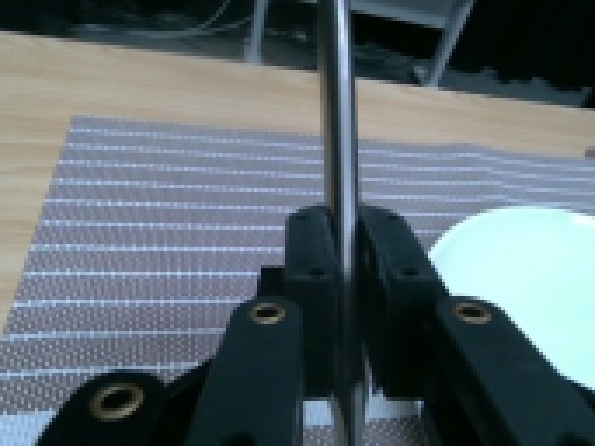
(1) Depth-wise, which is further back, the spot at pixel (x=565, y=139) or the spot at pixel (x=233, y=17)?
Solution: The spot at pixel (x=233, y=17).
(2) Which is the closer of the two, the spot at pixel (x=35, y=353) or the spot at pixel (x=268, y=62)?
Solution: The spot at pixel (x=35, y=353).
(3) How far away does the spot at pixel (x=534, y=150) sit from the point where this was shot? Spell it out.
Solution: Thirty-one centimetres.
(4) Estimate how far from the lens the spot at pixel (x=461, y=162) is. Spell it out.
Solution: Twenty-seven centimetres.
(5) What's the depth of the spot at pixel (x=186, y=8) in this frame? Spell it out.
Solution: One hundred seventy-two centimetres.
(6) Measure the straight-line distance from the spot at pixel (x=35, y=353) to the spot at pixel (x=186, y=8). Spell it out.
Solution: One hundred eighty-four centimetres.
